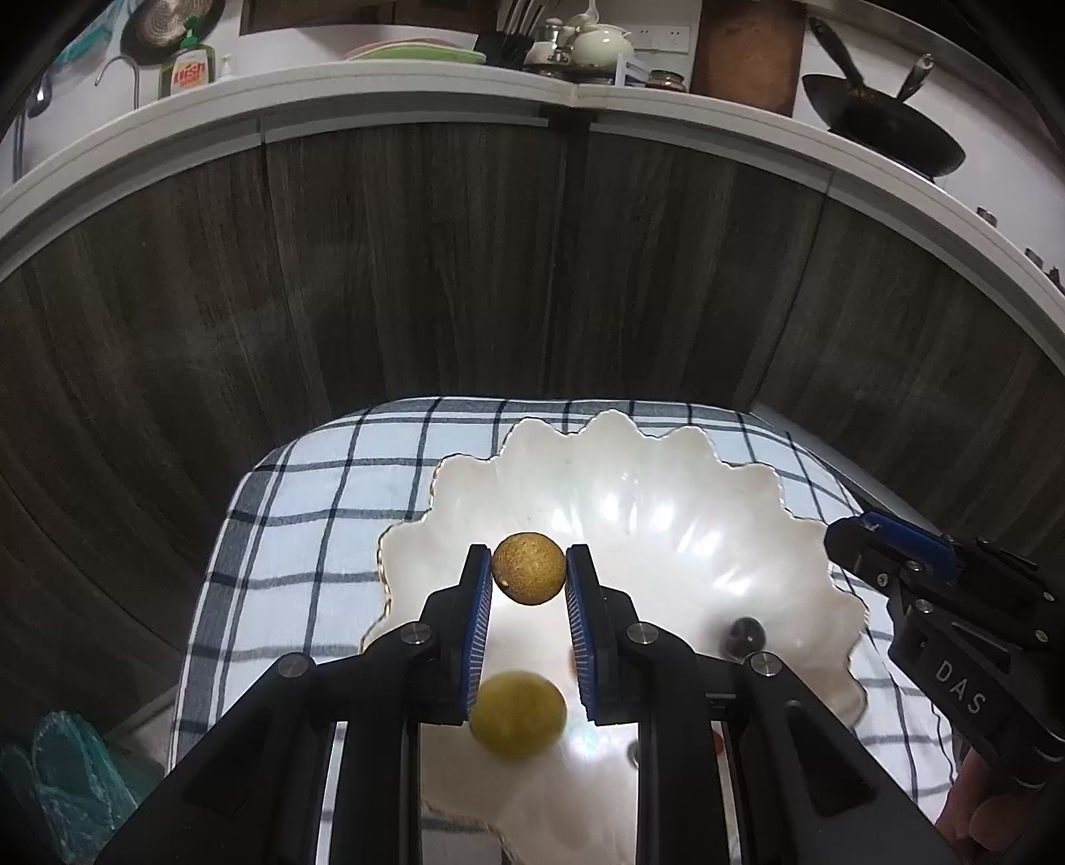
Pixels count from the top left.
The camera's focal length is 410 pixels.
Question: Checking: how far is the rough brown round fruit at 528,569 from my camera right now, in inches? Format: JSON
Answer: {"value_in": 4.3}

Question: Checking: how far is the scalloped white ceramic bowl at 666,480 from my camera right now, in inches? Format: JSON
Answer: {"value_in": 11.1}

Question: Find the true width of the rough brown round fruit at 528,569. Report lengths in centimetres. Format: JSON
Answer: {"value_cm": 2.1}

